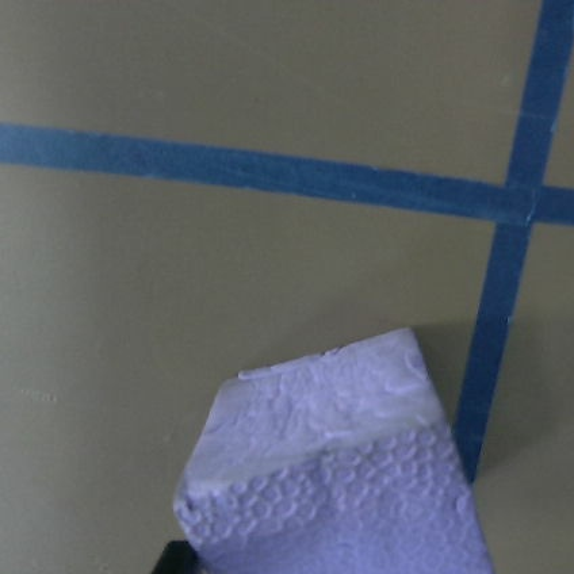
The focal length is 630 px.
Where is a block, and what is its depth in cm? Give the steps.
Position in the image: (325, 501)
Opposite edges: (201, 558), (465, 483)
Apparent size = √((465 − 201)² + (558 − 483)²) = 274 px
True size ≈ 5.7 cm
Depth = focal length × true size / apparent size = 630 × 5.7 / 274 = 13.1 cm
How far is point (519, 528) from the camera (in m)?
0.202
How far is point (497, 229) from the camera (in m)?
0.169
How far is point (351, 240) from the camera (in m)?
0.171
